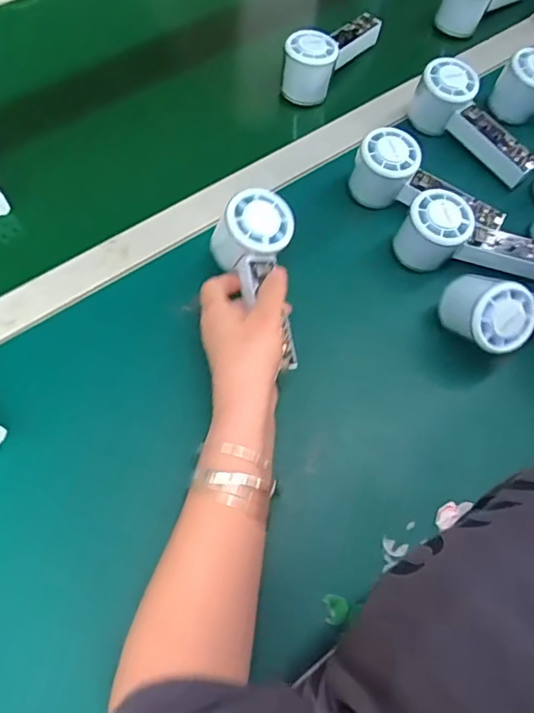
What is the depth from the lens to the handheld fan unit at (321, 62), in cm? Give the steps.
Edges: (366, 13), (286, 101)
True size across the line of sight ≈ 13.7 cm
Size in the image = √((366 - 286)² + (101 - 13)²) = 119 px
Focal length ≈ 540 px
Distance = focal length × true size / size in the image = 540 × 13.7 / 119 = 62.2 cm
